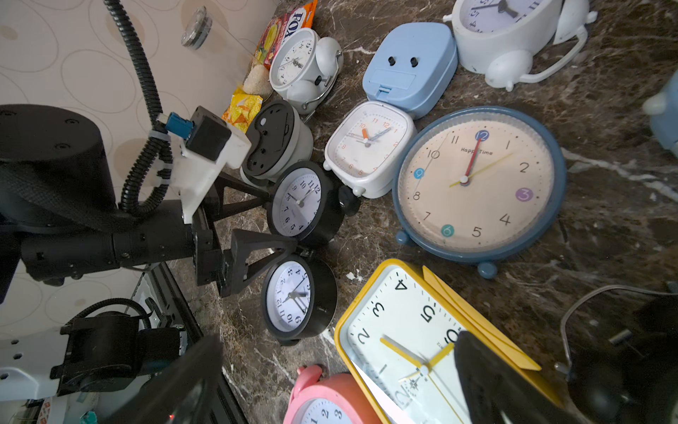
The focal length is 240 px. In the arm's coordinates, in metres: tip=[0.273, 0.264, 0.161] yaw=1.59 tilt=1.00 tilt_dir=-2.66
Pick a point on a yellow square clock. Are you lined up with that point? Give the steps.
Yellow square clock: pixel (410, 341)
Going straight down, the gripper lands at: (425, 331)
Offset right in the picture ~ -0.013 m
Offset up in the picture ~ -0.008 m
Picture right, in the arm's axes = (cos(yaw), sin(yaw)) = (cos(1.59), sin(1.59)) = (-0.019, 1.000)
Picture up, in the arm's axes = (-sin(yaw), cos(yaw)) = (-1.000, -0.019)
Move = offset right * picture right + offset up * picture up = -0.013 * (-0.019, 1.000) + (-0.008) * (-1.000, -0.019) = (0.008, -0.013) m
Goal = tip + move = (0.273, 0.264) + (0.008, -0.013) = (0.281, 0.251) m
Distance to move = sqrt(0.008**2 + (-0.013)**2) = 0.015 m
Lined up (within 0.02 m)? 0.015 < 0.02, so yes
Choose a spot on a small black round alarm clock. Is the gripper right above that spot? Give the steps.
Small black round alarm clock: pixel (298, 204)
Going straight down, the gripper lands at: (425, 331)
Offset right in the picture ~ -0.140 m
Offset up in the picture ~ 0.134 m
Picture right, in the arm's axes = (cos(yaw), sin(yaw)) = (cos(1.59), sin(1.59)) = (-0.019, 1.000)
Picture up, in the arm's axes = (-sin(yaw), cos(yaw)) = (-1.000, -0.019)
Move = offset right * picture right + offset up * picture up = -0.140 * (-0.019, 1.000) + 0.134 * (-1.000, -0.019) = (-0.131, -0.143) m
Goal = tip + move = (0.273, 0.264) + (-0.131, -0.143) = (0.142, 0.121) m
Distance to move = sqrt((-0.131)**2 + (-0.143)**2) = 0.194 m
Lined up (within 0.02 m)? 0.194 >= 0.02, so no
